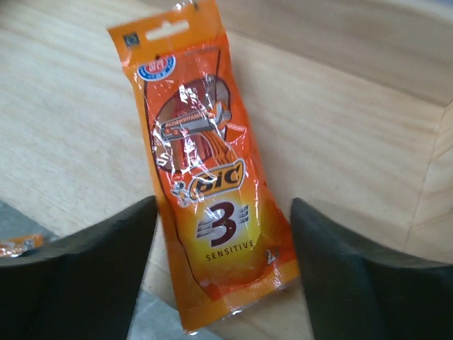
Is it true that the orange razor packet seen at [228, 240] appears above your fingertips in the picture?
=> no
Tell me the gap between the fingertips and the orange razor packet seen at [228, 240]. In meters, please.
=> 0.025 metres
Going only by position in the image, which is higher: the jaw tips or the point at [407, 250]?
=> the jaw tips
